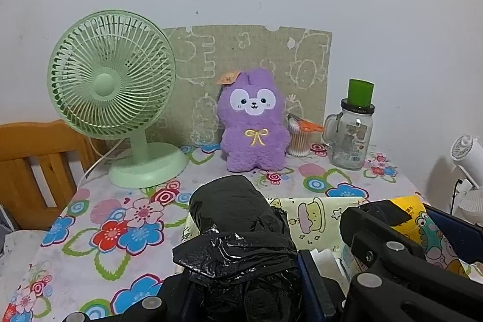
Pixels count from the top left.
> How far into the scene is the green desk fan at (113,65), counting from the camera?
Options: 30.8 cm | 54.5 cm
30.8 cm
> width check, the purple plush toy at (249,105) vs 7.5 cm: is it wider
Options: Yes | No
Yes
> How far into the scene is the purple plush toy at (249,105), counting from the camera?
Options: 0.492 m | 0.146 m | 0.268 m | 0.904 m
0.492 m
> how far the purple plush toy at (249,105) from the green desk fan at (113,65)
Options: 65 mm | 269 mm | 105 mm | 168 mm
269 mm
